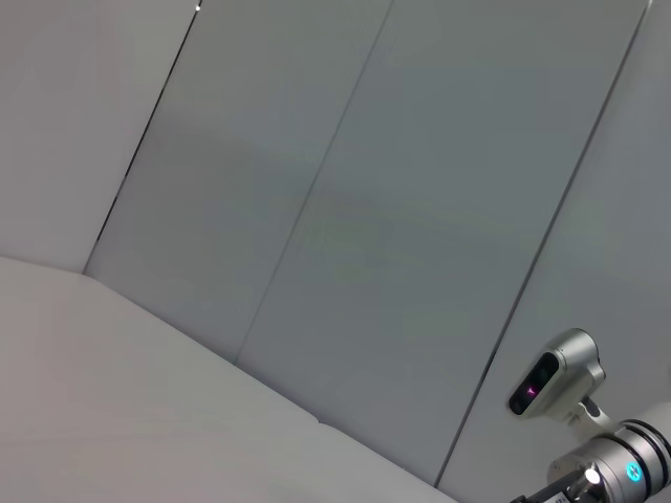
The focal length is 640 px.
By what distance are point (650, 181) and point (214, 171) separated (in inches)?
27.21

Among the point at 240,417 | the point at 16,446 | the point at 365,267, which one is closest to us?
the point at 16,446

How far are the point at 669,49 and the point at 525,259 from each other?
0.327 metres

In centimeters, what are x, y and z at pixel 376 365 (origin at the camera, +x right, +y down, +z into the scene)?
(7.2, 16.2, 94.4)

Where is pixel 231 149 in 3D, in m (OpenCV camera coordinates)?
(-0.172, -0.188, 1.128)

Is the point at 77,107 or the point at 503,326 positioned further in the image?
the point at 77,107

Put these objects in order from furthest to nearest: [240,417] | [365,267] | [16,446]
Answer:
[365,267] > [240,417] > [16,446]

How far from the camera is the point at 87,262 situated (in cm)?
122.6

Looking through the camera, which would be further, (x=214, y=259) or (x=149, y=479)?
(x=214, y=259)

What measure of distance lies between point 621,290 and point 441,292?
0.231m

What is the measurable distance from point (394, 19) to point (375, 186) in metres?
0.272

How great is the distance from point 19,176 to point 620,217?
2.986 ft

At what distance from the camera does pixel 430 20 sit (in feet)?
3.267

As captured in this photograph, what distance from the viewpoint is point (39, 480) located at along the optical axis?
1.512ft

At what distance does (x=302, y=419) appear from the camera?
3.010ft

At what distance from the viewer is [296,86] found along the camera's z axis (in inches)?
42.84

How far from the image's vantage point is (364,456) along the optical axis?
34.38 inches

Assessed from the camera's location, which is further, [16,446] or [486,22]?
[486,22]

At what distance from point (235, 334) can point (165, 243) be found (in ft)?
0.748

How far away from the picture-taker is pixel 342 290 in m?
0.989

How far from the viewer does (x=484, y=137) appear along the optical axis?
927 millimetres

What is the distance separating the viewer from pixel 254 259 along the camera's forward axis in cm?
107.3

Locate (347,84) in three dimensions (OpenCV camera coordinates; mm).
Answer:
(31, -280, 1044)
